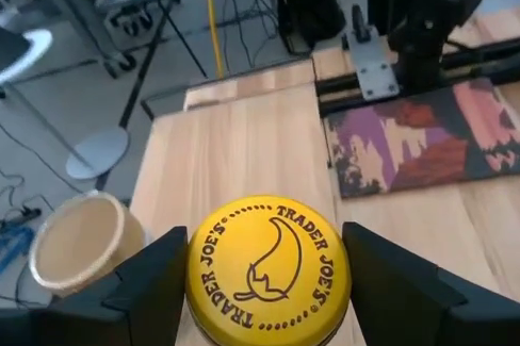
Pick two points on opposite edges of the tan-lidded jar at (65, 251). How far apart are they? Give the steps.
Actual size ≈ 5.8 cm
Edges: (33, 275), (127, 208)
Size in the image = √((127 − 33)² + (275 − 208)²) = 115 px
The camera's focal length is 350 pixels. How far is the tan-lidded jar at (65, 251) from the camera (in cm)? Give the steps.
Distance from the camera = focal length × actual size ÷ size in the image = 350 × 5.8 ÷ 115 = 17.7 cm
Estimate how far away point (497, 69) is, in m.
0.467
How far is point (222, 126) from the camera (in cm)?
37.9
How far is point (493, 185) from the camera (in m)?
0.395
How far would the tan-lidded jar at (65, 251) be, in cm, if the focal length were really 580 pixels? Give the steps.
Distance from the camera = focal length × actual size ÷ size in the image = 580 × 5.8 ÷ 115 = 29.3 cm
